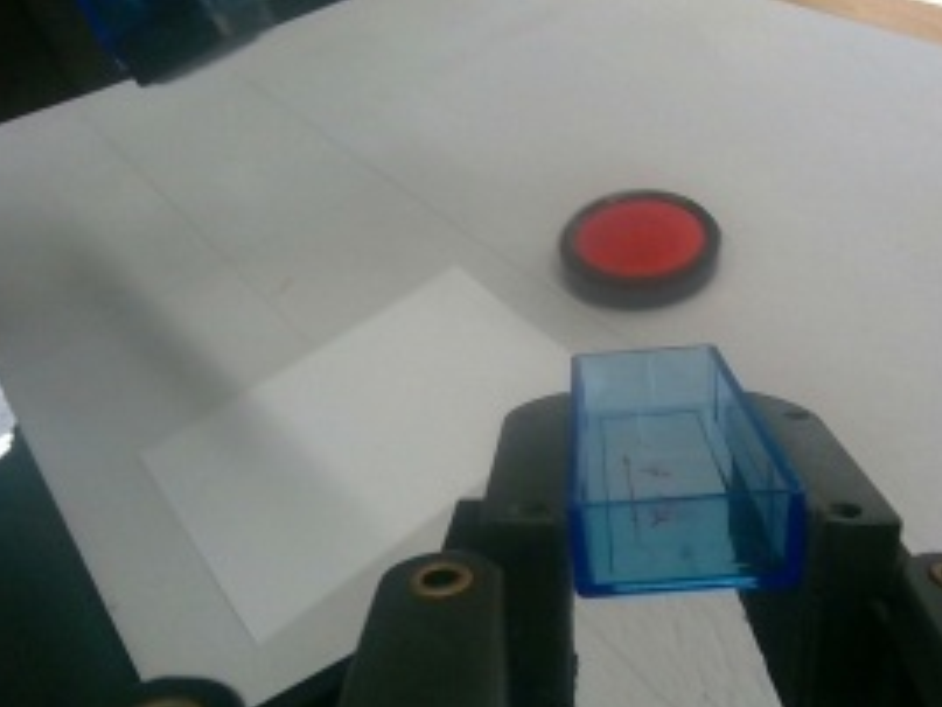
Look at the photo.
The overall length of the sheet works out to 0.147 metres.
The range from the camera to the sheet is 0.281 metres.
